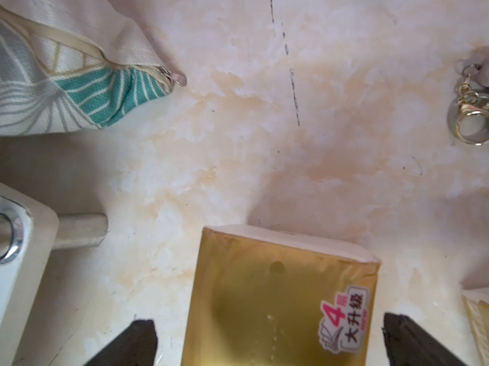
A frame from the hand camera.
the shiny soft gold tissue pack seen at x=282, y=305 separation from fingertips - 0.6 in
